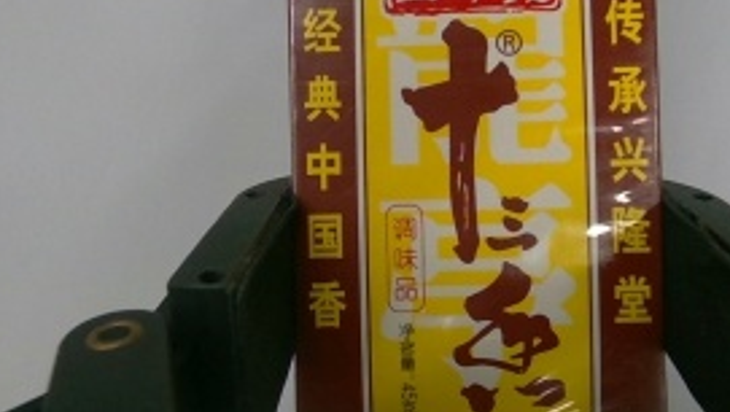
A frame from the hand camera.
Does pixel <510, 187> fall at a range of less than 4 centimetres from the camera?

no

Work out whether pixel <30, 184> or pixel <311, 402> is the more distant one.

pixel <30, 184>

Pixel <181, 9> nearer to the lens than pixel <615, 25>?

no

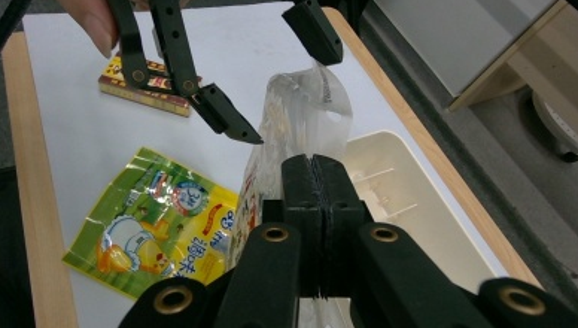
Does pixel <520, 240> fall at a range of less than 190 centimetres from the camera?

yes

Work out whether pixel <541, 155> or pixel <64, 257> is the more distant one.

pixel <541, 155>

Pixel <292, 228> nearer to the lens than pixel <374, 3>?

yes

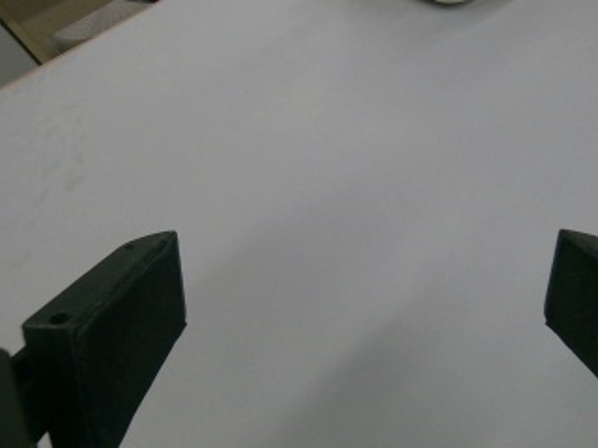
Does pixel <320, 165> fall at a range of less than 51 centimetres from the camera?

yes

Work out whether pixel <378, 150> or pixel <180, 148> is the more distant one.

pixel <180, 148>

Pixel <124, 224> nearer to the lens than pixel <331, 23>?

yes

